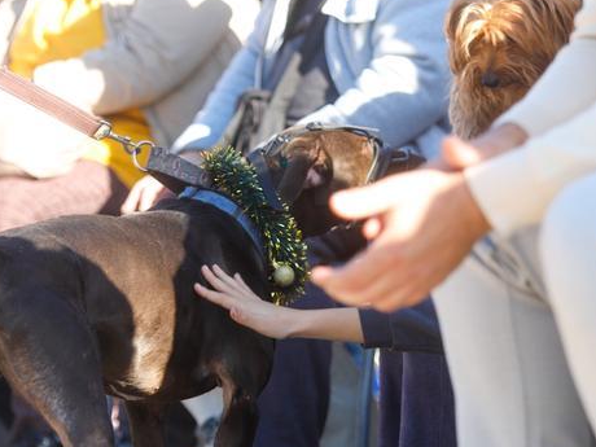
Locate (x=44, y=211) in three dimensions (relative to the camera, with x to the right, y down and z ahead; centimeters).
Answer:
(-80, -4, 463)

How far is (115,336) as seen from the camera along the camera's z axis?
3202mm

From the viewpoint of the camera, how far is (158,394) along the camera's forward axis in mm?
3399

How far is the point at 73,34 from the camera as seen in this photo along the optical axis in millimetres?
5024

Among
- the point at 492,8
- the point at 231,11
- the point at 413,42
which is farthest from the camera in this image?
the point at 231,11

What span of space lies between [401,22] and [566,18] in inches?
45.2

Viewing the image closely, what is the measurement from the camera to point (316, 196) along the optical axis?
375cm

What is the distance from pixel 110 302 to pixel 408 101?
1.29m

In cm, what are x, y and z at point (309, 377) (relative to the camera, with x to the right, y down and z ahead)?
(3, 44, 427)

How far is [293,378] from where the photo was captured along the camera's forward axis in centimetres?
425

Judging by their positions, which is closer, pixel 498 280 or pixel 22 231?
pixel 498 280

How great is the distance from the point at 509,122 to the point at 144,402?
5.35 ft

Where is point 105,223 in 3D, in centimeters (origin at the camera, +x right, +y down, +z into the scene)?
(-43, 0, 330)

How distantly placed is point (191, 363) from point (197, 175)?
50 centimetres

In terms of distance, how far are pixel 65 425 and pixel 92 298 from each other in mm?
327

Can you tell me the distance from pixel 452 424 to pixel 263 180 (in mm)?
769

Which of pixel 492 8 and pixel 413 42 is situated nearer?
pixel 492 8

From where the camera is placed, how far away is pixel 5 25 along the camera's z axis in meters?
5.32

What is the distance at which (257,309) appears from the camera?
3.31m

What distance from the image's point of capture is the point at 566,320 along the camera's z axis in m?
1.90

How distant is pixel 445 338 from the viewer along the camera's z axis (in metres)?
2.32

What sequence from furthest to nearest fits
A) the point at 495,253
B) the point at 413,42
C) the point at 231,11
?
the point at 231,11 → the point at 413,42 → the point at 495,253

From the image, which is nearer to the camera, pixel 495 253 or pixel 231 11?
pixel 495 253
